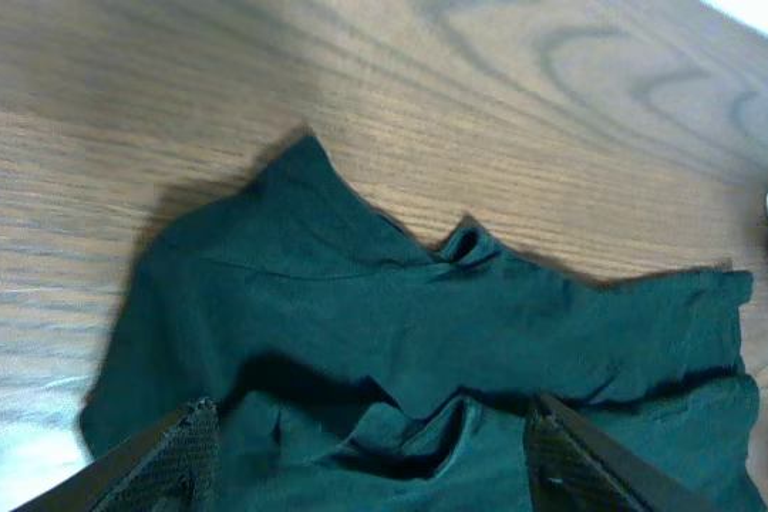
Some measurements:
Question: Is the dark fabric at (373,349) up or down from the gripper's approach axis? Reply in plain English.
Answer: In the gripper's own frame, pointing straight at the dark fabric at (373,349) requires the gripper to move down.

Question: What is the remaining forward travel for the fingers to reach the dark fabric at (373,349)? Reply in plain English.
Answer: The forward offset of the dark fabric at (373,349) from the gripper's fingertips along the gripper's axis is 12.8 centimeters.

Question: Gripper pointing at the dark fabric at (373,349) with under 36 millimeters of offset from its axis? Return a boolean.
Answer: False

